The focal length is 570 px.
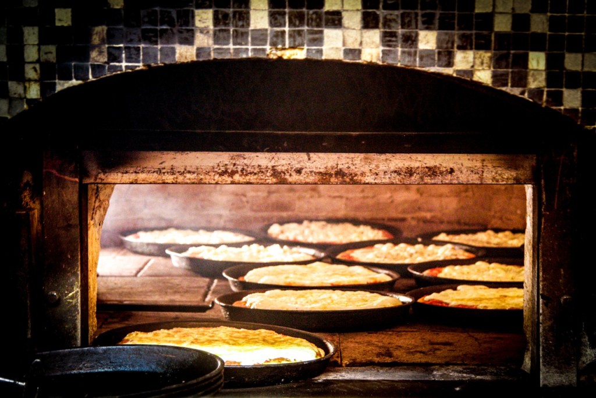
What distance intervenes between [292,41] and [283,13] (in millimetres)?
110

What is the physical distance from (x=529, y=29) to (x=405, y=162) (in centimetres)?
76

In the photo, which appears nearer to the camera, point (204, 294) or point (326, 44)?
point (326, 44)

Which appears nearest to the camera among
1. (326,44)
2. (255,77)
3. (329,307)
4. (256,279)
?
(326,44)

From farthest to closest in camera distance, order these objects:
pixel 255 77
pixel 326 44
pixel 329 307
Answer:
pixel 329 307 → pixel 255 77 → pixel 326 44

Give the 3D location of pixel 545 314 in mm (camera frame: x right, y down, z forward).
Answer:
(1079, 503, 2471)

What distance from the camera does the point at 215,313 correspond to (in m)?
3.56

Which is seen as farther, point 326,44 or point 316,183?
point 316,183

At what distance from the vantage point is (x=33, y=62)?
215cm

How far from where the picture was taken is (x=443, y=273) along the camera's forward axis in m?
4.07

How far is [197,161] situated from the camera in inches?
101

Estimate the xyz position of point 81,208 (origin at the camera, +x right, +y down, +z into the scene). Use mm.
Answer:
(-964, 42, 2521)

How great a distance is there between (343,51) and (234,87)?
2.03 feet

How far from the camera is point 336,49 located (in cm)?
211

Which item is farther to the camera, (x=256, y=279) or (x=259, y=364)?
(x=256, y=279)

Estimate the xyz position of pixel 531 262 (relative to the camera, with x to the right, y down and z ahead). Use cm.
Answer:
(106, 29, 256)

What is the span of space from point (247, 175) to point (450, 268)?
2200 millimetres

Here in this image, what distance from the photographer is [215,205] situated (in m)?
5.73

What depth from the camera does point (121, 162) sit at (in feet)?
8.37

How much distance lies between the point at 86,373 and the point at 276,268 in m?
2.06

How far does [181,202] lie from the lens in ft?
18.9

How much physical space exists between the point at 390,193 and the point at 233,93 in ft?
11.2

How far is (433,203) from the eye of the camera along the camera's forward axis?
224 inches
